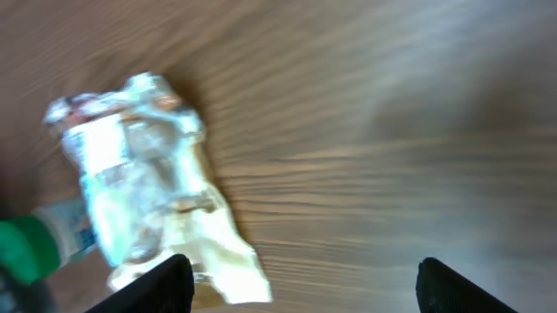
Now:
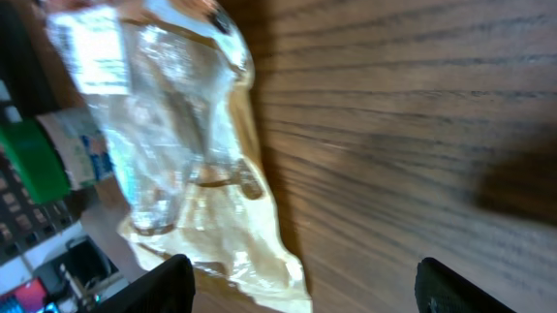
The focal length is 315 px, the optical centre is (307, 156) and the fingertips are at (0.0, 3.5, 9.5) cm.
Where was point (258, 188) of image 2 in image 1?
[216, 203]
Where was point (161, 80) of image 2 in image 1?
[144, 151]
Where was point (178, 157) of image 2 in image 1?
[160, 198]
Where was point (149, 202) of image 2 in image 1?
[139, 240]
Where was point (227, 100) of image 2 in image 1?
[188, 153]
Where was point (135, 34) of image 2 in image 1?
[127, 127]
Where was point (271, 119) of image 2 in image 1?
[219, 158]
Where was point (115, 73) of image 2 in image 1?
[115, 152]
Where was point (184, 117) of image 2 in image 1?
[161, 171]
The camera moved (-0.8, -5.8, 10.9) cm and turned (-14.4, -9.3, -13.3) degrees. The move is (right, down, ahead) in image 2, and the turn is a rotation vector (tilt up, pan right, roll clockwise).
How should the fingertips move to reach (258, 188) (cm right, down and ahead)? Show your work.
Same point in image 1: (216, 203)
Lens distortion: small
With the camera's turn undone = (216, 203) rotated by (14.4, 9.3, 13.3) degrees = (270, 108)
Shift in y = 108 - 188 = -80 px
Pixels from centre = 108 - 156 = -48 px
Depth = (focal length * move down - pixels from centre * move ahead) / shift = (315 * (-5.8) - (-48) * 10.9) / (-80) = (-1827 - (-523.2)) / (-80) = -1303.8 / (-80) = 16.3 cm
Right of the camera = (x - centre x) * depth / focal length = (258 - 307) * 16.3 / 315 = -2.5 cm
Down from the camera = (y - centre y) * depth / focal length = (188 - 156) * 16.3 / 315 = 1.7 cm
Offset = (right, down, depth) - fingertips = (-2.5, 1.7, 16.3) - (0.0, 3.5, 9.5) = (-2.5, -1.8, 6.8) cm
Would the fingertips close on that exact spot? no
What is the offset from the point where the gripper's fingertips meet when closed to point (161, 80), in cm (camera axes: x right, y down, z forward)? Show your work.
Same point in image 1: (144, 151)
Lens distortion: small
With the camera's turn undone = (144, 151) rotated by (14.4, 9.3, 13.3) degrees = (212, 42)
Shift in x = 212 - 161 = 51 px
Pixels from centre = 212 - 307 = -95 px
Depth = (focal length * move right - pixels from centre * move ahead) / shift = (315 * (-0.8) - (-95) * 10.9) / 51 = (-252 - (-1035.5)) / 51 = 783.5 / 51 = 15.4 cm
Right of the camera = (x - centre x) * depth / focal length = (161 - 307) * 15.4 / 315 = -7.1 cm
Down from the camera = (y - centre y) * depth / focal length = (80 - 156) * 15.4 / 315 = -3.7 cm
Offset = (right, down, depth) - fingertips = (-7.1, -3.7, 15.4) - (0.0, 3.5, 9.5) = (-7.1, -7.2, 5.9) cm
Would the fingertips close on that exact spot? no
